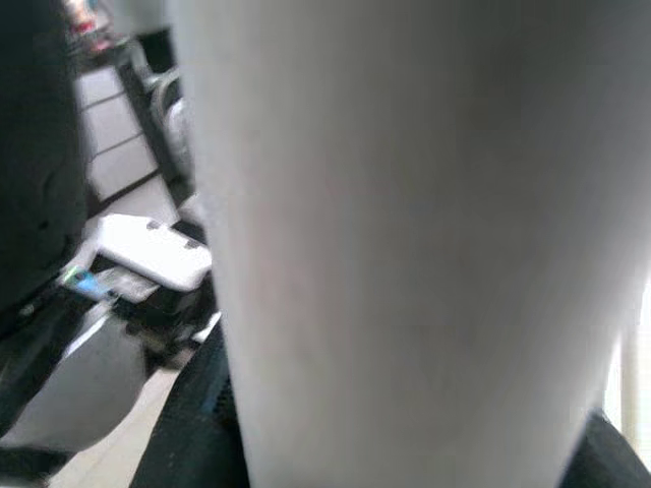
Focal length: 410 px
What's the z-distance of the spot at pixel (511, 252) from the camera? It's roughly 4.8 cm from the lens.
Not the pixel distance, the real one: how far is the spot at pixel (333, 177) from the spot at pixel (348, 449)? Close to 4.1 cm.
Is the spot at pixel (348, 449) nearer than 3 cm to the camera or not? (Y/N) N.
